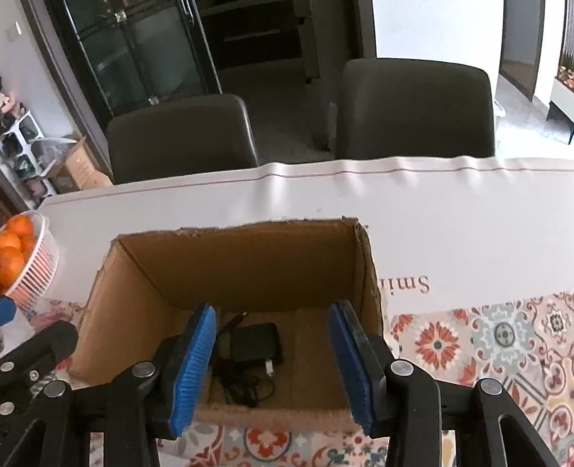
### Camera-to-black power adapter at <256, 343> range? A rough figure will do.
approximately 306 millimeters

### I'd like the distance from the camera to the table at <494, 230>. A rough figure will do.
approximately 383 millimeters

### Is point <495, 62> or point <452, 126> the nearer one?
point <452, 126>

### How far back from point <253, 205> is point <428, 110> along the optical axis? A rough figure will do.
approximately 106 millimeters

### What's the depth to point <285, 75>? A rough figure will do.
approximately 2574 millimeters

